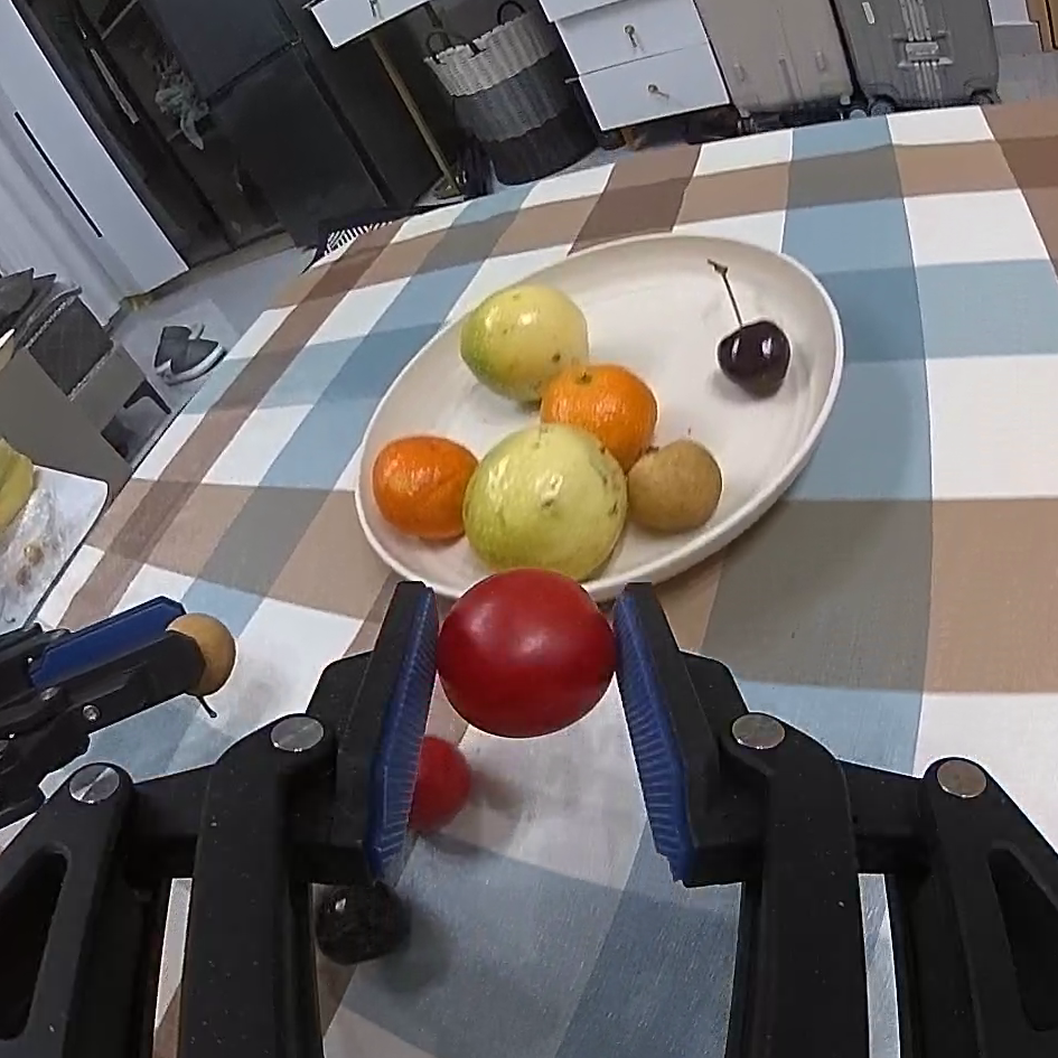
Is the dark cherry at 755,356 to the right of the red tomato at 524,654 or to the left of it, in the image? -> right
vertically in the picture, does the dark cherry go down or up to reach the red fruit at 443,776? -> down
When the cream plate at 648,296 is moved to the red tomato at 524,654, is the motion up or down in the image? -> down
